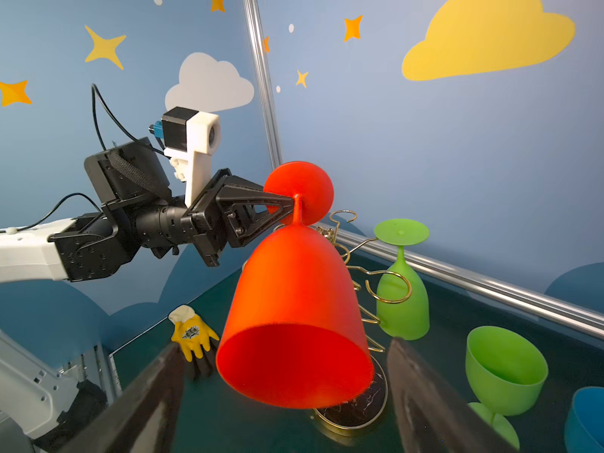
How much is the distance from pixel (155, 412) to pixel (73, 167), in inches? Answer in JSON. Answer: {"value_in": 28.8}
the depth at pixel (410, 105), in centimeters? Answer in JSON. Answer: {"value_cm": 59.2}
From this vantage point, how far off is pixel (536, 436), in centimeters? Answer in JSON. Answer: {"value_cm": 44.6}
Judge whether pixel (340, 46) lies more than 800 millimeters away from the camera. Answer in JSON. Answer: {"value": false}
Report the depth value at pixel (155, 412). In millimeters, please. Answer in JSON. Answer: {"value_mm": 77}
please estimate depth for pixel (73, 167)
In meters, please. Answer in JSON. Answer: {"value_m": 0.562}
